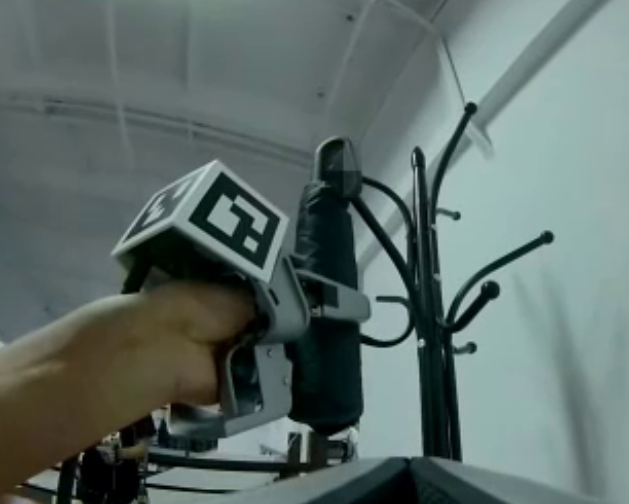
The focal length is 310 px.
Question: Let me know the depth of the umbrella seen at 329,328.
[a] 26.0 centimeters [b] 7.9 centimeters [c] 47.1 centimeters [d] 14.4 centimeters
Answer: a

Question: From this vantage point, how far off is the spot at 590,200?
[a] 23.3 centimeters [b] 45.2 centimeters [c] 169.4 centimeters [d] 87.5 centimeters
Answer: b

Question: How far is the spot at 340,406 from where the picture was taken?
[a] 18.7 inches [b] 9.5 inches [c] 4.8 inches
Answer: b

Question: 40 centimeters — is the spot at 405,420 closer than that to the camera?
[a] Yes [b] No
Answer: b

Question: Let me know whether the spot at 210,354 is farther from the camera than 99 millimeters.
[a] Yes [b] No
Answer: a

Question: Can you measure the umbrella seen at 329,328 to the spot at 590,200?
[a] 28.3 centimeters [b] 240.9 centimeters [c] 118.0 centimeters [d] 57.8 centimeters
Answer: d

